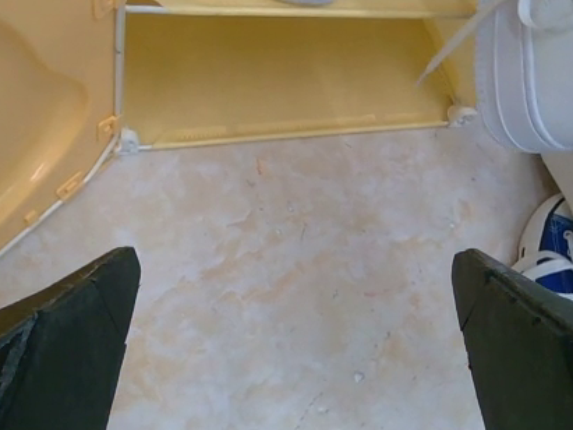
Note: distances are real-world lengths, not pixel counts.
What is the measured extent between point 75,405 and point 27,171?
0.272 meters

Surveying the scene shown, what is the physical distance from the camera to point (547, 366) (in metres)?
0.094

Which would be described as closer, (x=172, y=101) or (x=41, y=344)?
(x=41, y=344)

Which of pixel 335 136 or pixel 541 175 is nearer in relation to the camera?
pixel 335 136

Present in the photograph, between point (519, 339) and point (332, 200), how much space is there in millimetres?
372

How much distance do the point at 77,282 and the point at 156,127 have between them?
0.349m

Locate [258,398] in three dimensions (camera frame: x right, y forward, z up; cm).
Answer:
(-2.0, 39.1, -13.0)

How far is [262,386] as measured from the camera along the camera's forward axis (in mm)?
396

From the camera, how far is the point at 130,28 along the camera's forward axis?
48.4cm

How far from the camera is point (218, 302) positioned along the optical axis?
411 mm

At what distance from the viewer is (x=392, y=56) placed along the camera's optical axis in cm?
56.5

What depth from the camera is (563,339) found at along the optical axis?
0.288ft

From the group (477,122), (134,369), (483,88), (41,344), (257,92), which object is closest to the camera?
(41,344)

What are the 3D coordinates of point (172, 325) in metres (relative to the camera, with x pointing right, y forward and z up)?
(-0.082, 0.394, -0.079)

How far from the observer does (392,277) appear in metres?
0.462

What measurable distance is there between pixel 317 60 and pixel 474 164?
0.619 ft

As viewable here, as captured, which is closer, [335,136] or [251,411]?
[251,411]

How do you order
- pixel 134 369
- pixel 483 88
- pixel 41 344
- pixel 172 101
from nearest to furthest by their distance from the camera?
pixel 41 344
pixel 483 88
pixel 134 369
pixel 172 101

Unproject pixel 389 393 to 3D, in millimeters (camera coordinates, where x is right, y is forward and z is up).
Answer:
(79, 421, -136)

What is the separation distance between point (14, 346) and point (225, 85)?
42.4cm

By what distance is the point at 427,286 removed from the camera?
469 mm

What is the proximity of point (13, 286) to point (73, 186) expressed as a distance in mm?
80

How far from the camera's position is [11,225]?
35.9 cm
